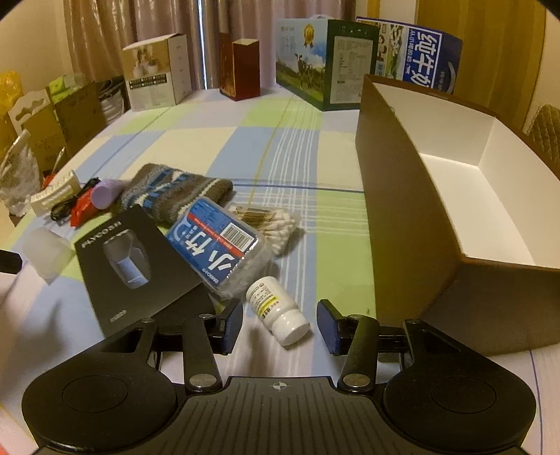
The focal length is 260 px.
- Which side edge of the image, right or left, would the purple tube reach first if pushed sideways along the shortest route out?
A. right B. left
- B.
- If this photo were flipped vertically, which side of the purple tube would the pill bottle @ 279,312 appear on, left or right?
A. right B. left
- A.
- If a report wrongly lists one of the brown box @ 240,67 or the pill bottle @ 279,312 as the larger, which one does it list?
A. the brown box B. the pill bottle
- B.
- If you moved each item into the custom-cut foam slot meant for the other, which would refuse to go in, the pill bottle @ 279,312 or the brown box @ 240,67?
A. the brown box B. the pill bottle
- A.
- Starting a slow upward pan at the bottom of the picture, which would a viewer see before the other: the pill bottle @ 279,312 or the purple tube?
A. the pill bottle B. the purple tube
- A.
